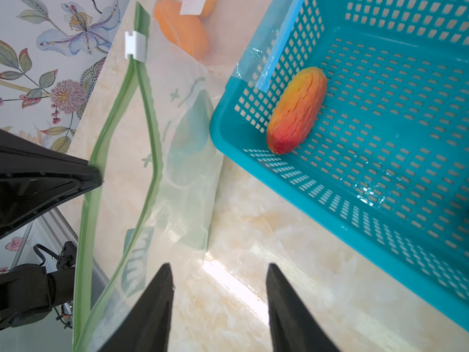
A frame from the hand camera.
How far is it from the fingertips to the red-orange mango at (297,109)?
A. 21.3 cm B. 9.8 cm
A
How far is it from the fingertips to the white slider at (134,45)?
A. 13.9 cm B. 21.2 cm
A
